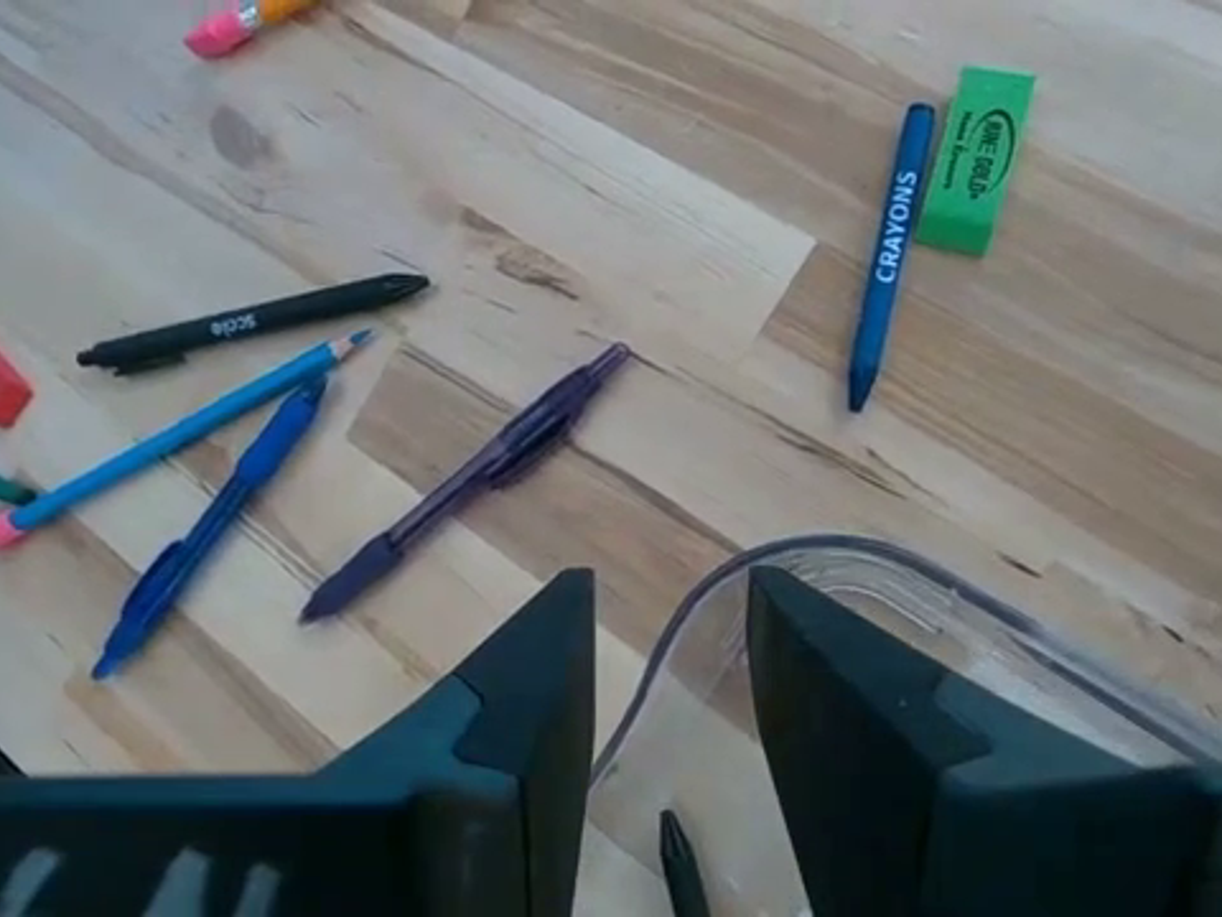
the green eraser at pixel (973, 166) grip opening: 0.020 m.
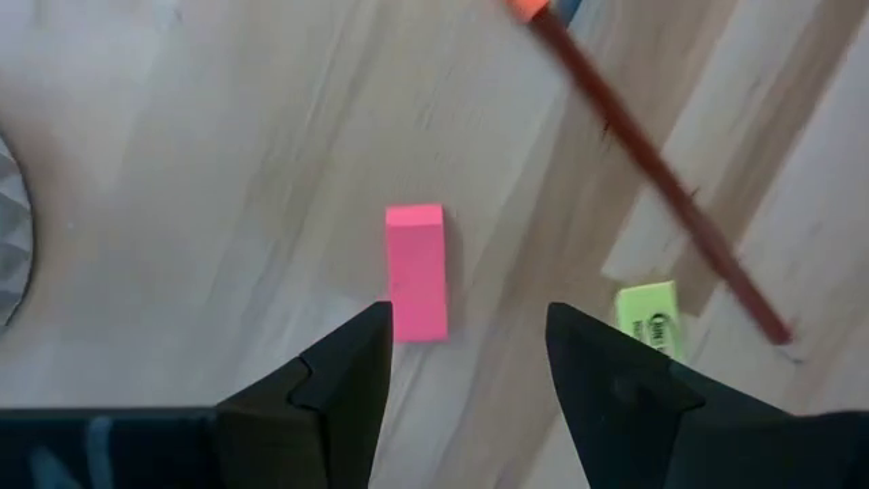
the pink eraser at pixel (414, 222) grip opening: 0.020 m.
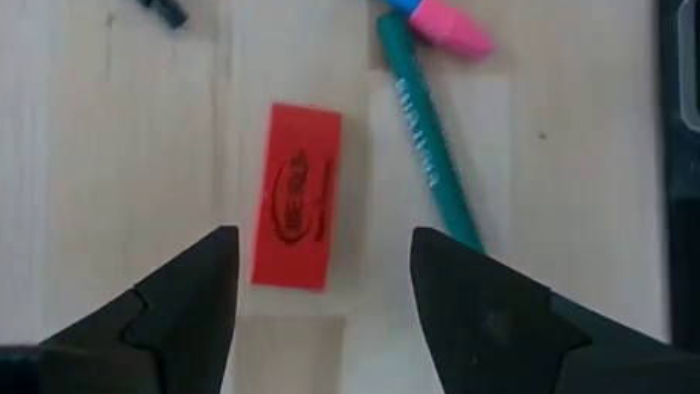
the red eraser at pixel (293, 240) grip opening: 0.020 m.
